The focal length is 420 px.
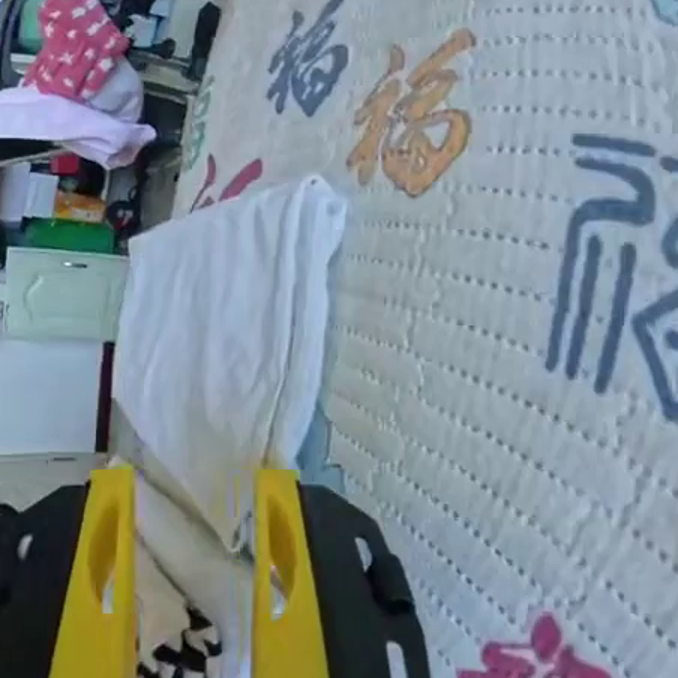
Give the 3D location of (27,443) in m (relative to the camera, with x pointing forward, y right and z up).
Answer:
(1.862, -1.718, -0.493)

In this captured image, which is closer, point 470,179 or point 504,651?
point 504,651

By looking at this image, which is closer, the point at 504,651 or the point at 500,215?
the point at 504,651

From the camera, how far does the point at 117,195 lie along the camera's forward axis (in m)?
1.89

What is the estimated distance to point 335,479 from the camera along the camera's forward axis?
15.5 cm

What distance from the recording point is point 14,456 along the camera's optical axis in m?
1.85

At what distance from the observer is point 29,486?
1.67 m

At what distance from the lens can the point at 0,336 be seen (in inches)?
55.61

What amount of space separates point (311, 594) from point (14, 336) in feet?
5.89

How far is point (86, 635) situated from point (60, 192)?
2022mm

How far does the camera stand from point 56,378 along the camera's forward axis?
1884mm

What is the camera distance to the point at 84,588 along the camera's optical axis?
0.188 ft

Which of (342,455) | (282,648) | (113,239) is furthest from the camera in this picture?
(113,239)

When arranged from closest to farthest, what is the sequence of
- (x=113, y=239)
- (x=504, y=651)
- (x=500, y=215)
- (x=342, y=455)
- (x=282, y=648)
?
(x=282, y=648)
(x=504, y=651)
(x=500, y=215)
(x=342, y=455)
(x=113, y=239)

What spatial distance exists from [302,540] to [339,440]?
2.87 inches

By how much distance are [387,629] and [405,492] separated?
62 millimetres

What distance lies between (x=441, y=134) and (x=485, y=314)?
0.06m

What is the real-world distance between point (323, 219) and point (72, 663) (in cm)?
16.6

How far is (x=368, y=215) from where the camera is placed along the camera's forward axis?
6.30 inches

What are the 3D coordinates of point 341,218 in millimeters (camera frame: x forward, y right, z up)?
(170, 2, 47)

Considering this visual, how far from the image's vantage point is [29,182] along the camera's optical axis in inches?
57.24

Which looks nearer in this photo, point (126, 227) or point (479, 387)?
point (479, 387)

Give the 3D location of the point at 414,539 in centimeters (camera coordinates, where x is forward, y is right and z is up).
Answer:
(12.2, 2.6, -5.9)
